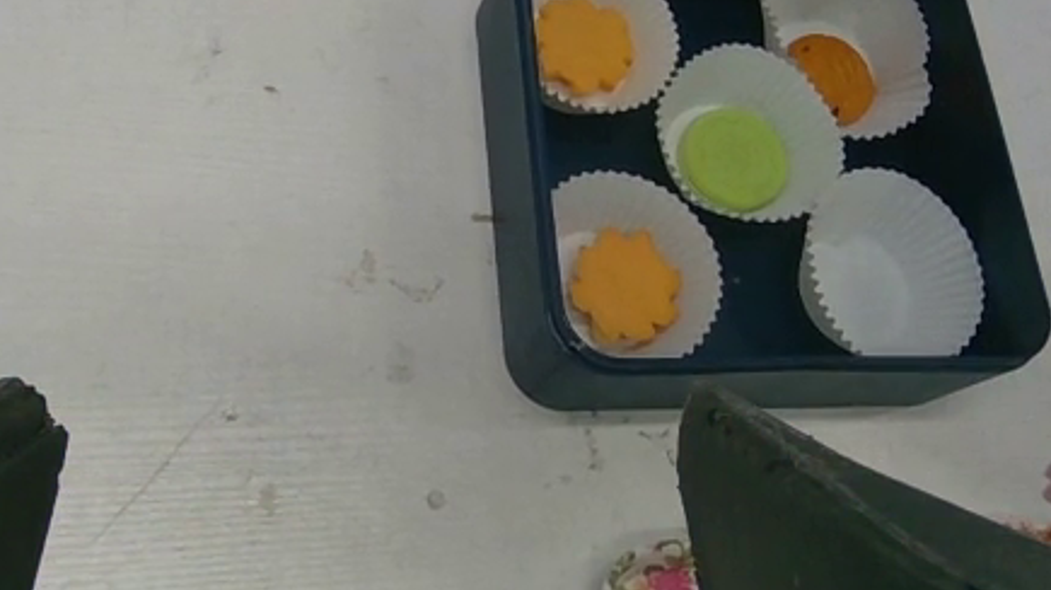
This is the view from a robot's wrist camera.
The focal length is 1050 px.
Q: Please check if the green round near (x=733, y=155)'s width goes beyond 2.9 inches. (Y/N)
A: N
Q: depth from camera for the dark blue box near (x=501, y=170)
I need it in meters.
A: 0.391 meters
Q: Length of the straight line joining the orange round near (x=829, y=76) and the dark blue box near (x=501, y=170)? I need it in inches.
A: 6.4 inches
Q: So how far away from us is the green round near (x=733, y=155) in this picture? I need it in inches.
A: 16.6 inches
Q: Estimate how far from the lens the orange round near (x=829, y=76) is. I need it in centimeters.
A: 44.4 centimeters
